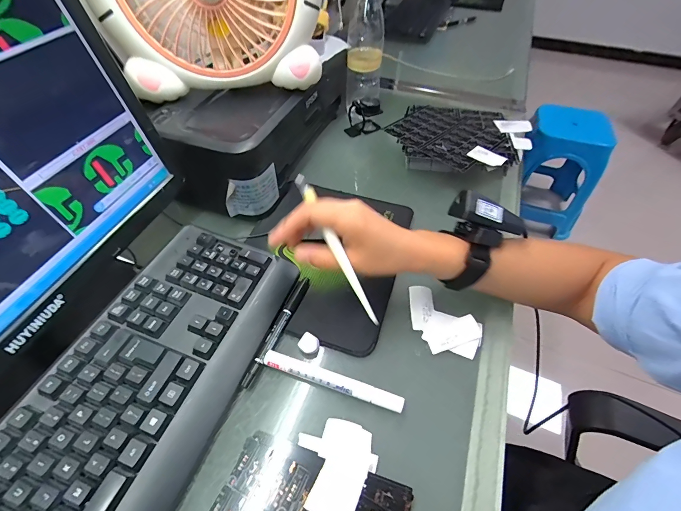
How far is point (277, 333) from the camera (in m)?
0.359
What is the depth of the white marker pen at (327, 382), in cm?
32.7
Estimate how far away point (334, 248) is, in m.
0.297
